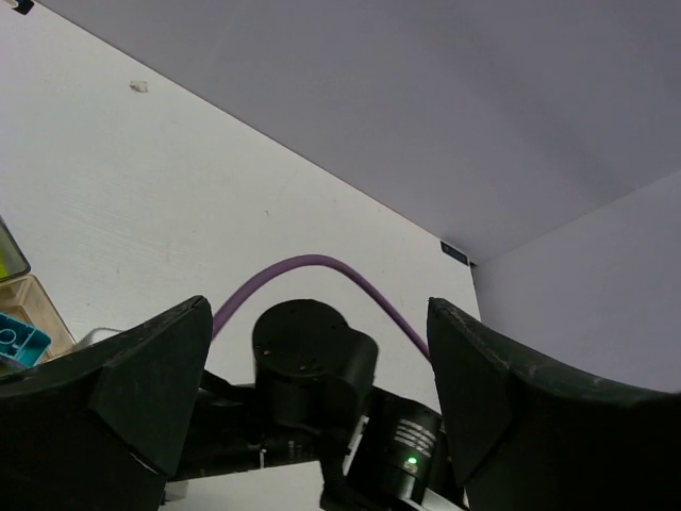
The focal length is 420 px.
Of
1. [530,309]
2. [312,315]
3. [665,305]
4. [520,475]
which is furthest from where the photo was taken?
[530,309]

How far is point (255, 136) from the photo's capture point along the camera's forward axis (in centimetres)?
74.3

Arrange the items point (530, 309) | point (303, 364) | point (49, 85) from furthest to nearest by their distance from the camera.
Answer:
point (530, 309), point (49, 85), point (303, 364)

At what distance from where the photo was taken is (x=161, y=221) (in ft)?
1.81

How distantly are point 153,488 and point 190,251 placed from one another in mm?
486

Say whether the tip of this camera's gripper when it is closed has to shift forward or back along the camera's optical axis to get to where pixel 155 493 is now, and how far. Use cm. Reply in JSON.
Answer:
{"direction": "back", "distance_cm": 4.6}

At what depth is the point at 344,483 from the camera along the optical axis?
24.7 cm

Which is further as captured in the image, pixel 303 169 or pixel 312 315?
pixel 303 169

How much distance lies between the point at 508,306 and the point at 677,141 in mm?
461

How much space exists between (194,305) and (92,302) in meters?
0.39

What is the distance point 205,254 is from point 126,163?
16.0cm

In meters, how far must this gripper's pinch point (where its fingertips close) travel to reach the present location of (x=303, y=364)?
0.08

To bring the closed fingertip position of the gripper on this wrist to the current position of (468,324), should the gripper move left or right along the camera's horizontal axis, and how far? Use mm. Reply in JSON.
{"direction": "right", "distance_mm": 42}

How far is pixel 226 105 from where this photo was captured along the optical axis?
2.341 feet

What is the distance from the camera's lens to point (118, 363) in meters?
0.09

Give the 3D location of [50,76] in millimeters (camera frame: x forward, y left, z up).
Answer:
(537, 367, 239)

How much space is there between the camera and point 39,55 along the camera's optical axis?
0.54 meters

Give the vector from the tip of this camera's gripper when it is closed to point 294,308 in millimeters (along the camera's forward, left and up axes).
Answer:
(97, 17, -12)

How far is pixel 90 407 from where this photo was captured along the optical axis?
0.249ft

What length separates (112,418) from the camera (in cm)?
8.3

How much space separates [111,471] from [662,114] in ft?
3.06

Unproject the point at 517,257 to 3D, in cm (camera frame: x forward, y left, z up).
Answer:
(103.4, -46.0, 0.6)

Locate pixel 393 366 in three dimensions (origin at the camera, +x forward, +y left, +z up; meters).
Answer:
(0.719, -0.104, -0.184)

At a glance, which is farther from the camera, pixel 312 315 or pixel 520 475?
pixel 312 315

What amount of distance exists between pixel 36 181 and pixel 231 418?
39.2 cm

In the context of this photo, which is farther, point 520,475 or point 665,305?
point 665,305

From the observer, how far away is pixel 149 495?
0.329 feet
